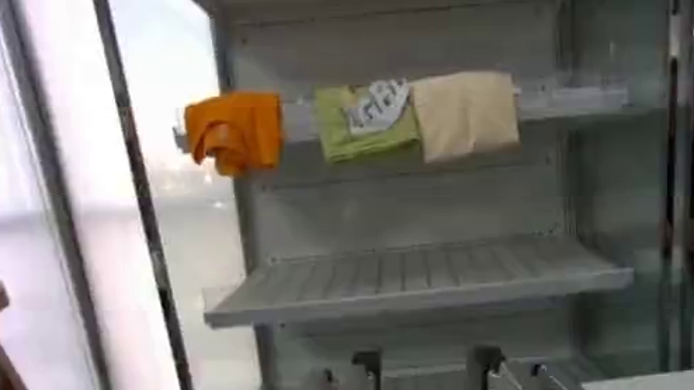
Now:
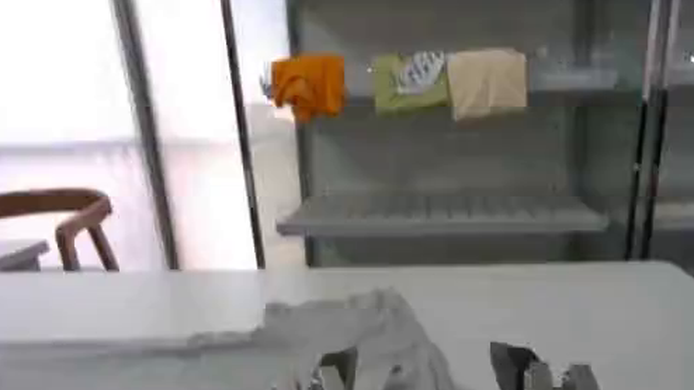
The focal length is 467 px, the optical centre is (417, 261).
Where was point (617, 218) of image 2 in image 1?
[644, 272]
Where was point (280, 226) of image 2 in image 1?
[208, 316]
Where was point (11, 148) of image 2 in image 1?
out of view
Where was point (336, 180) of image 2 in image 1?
[288, 244]
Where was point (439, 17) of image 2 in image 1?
[397, 45]
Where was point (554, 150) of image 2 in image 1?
[547, 191]
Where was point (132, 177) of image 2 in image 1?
[44, 256]
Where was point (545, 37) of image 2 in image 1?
[524, 61]
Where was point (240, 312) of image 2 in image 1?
out of view
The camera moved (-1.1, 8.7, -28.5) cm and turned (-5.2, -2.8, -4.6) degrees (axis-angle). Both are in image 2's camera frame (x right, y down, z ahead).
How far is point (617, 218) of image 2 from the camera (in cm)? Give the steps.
Match in image 1: (644, 272)
Lens distortion: small
Without the rotation = (644, 272) rotated by (5.2, 2.8, 4.6) degrees = (673, 249)
Parallax in x = 673 - 617 = 56 px
Pixels from centre = 673 - 417 = 256 px
Depth = (focal length * move right - pixels from centre * move ahead) / parallax = (467 * (-1.1) - 256 * (-28.5)) / 56 = (-513.7 - (-7296)) / 56 = 6782.3 / 56 = 121.1 cm
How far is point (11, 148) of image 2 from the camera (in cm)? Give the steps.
Match in image 1: out of view, so can't triangulate
Depth by eye ≈ 189.8 cm
